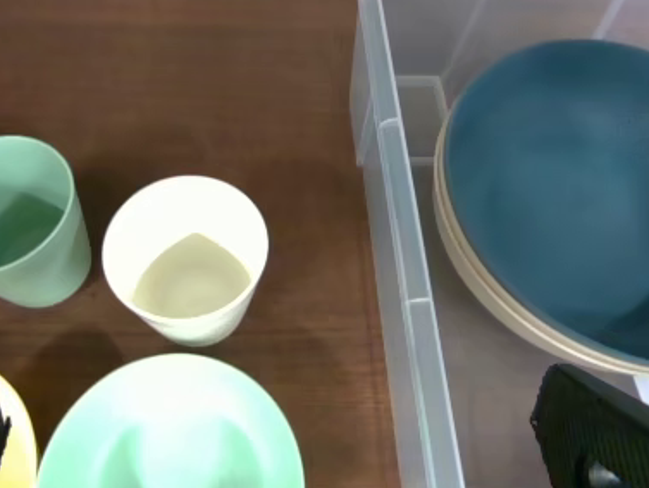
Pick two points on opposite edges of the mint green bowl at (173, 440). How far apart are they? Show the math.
Actual span ≈ 10.8 cm
Opposite edges: (57, 431), (290, 431)
Span in the image = 290 - 57 = 233 px
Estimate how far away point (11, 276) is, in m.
0.27
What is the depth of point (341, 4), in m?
0.47
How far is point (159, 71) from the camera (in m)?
0.43
